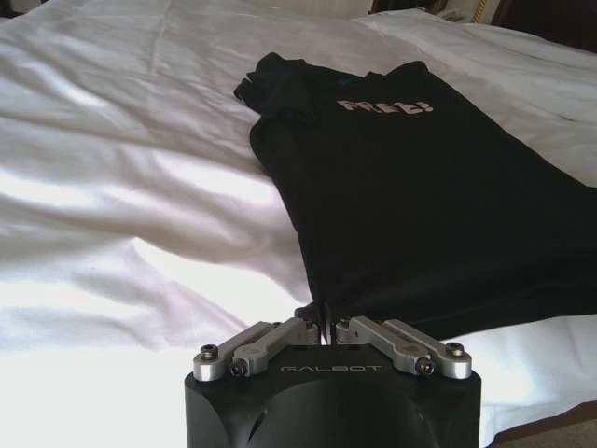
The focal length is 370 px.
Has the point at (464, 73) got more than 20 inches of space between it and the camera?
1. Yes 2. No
1.

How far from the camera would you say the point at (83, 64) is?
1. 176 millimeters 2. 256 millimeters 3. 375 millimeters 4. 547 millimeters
4.

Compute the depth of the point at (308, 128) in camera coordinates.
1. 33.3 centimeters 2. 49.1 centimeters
2.

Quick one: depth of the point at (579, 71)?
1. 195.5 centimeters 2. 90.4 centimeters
2.

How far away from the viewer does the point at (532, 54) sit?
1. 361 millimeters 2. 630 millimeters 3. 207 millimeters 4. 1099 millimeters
4.

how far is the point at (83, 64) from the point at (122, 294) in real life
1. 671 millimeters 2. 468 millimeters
2.

